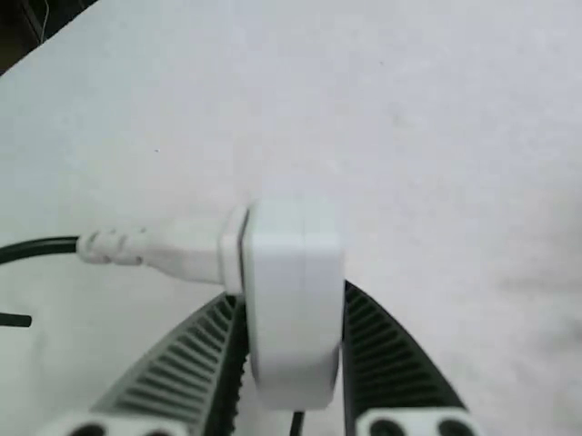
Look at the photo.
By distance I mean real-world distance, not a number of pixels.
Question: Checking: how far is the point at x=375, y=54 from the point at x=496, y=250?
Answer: 0.096 m

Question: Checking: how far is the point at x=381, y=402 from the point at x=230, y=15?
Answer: 0.184 m

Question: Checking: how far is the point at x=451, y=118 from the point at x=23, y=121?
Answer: 0.221 m

